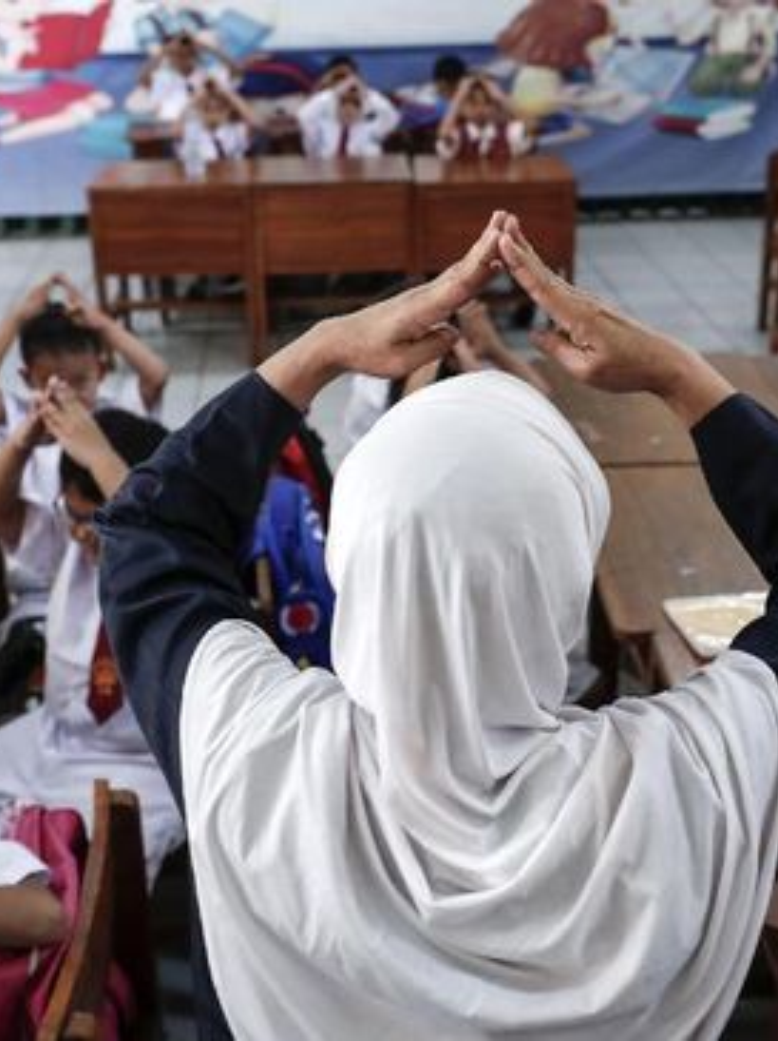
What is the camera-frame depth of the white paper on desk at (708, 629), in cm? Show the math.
Edge pixels: (662, 612), (765, 604)
Actual size across the view ≈ 15.2 cm
Apparent size = √((765 - 662)² + (612 - 604)²) = 103 px
Focal length ≈ 1360 px
Distance = focal length · actual size / apparent size = 1360 · 15.2 / 103 = 200.7 cm
